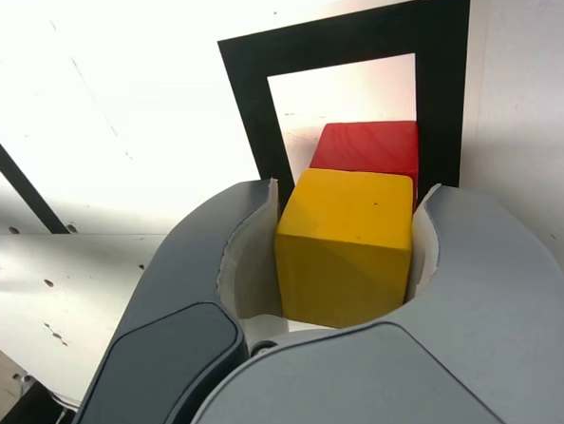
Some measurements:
The 3D distance between the yellow cube @ <346, 244> and pixel <451, 54> comes to 0.091 metres.
distance from pixel <28, 39> to pixel <536, 130> is roughly 0.237 metres
Ranking the yellow cube @ <346, 244> and pixel <28, 39> by depth, the farther comes out as pixel <28, 39>.
Between pixel <475, 256> and pixel <6, 112>, the one that lies farther from the camera is pixel <6, 112>.
The photo places pixel <451, 54> at a depth of 0.140 metres.
